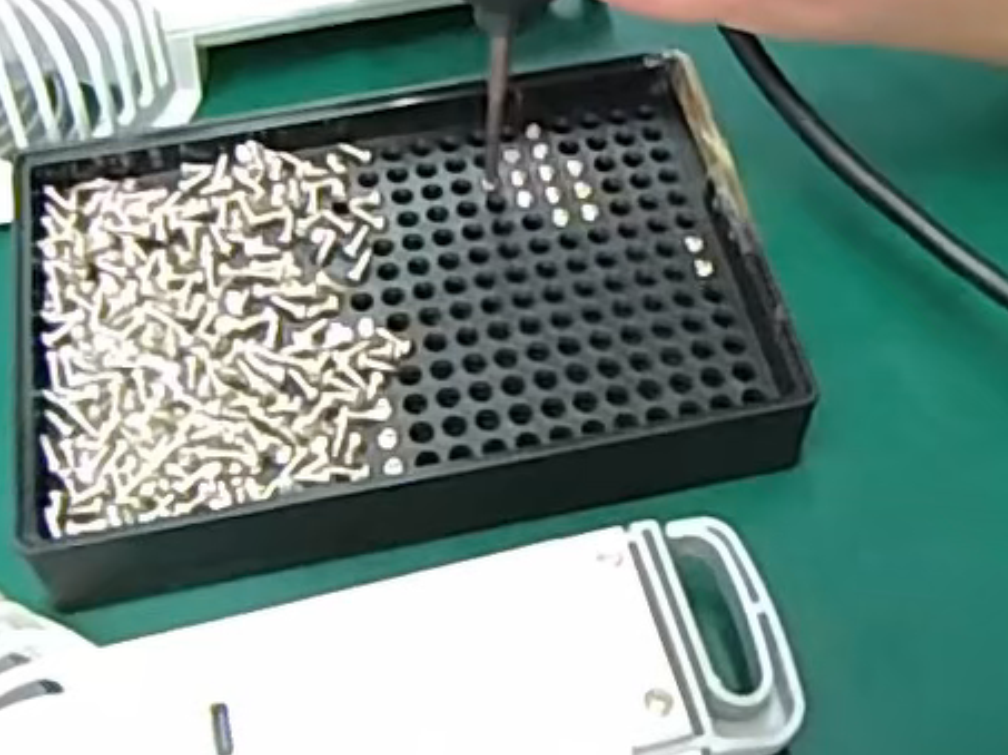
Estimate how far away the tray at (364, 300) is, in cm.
24.6
